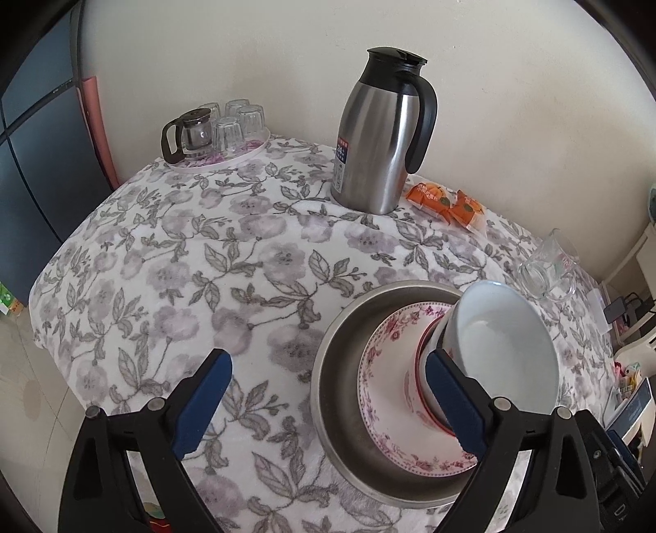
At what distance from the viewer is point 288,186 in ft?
1.429

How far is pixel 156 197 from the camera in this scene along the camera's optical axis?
402 mm

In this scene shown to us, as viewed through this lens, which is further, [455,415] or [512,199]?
[512,199]

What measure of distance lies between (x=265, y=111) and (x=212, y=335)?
585mm

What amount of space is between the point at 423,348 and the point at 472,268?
0.260m

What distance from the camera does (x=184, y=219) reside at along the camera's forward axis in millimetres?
349

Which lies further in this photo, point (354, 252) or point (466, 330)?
point (354, 252)

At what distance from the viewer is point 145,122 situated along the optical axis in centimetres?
66.8

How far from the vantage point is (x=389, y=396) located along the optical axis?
0.705 ft

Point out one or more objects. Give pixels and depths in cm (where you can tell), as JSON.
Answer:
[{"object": "white bowl", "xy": [509, 353], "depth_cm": 15.6}, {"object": "glass mug", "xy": [550, 267]}, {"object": "steel basin", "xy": [340, 394], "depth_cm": 20.8}, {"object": "pink-flowered plate", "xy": [386, 414], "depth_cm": 20.4}, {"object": "steel thermos jug", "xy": [381, 131], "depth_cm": 29.8}]

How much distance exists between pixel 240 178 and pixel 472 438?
0.512 m

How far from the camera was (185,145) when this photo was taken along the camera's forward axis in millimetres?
455

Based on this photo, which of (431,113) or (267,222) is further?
(267,222)

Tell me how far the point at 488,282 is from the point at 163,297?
362 millimetres

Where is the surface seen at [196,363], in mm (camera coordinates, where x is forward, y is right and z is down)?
(247, -147, 92)

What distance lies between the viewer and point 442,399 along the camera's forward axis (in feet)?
0.297

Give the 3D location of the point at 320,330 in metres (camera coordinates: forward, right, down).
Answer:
(0.287, -0.008, 0.055)

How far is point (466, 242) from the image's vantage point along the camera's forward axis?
0.374 meters
